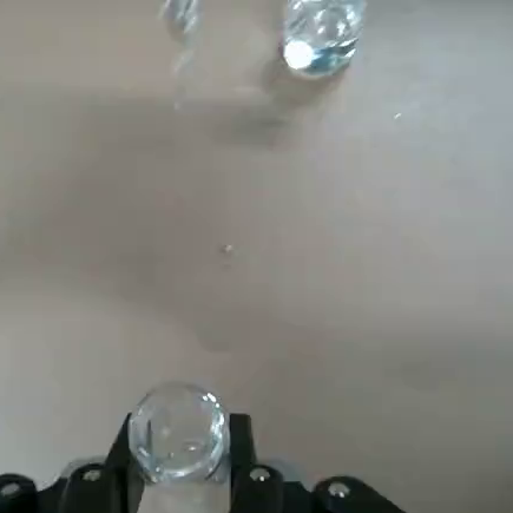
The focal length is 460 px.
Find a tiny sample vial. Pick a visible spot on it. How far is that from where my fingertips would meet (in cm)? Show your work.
Where the fingertips would meet: pixel (190, 438), depth: about 15.6 cm
Tiny sample vial: pixel (179, 423), depth: about 13.2 cm
Forward = object depth - fingertip depth = 13.2 - 15.6 = -2.4 cm
Right of the fingertips: about -0.2 cm
Down from the fingertips: about -1.2 cm
Total distance = sqrt(forward^2 + right^2 + down^2) = sqrt((-2.4)^2 + (-0.2)^2 + (-1.2)^2) = 2.7 cm
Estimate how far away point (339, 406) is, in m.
0.295
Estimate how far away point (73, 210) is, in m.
0.352
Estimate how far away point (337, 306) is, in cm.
30.9
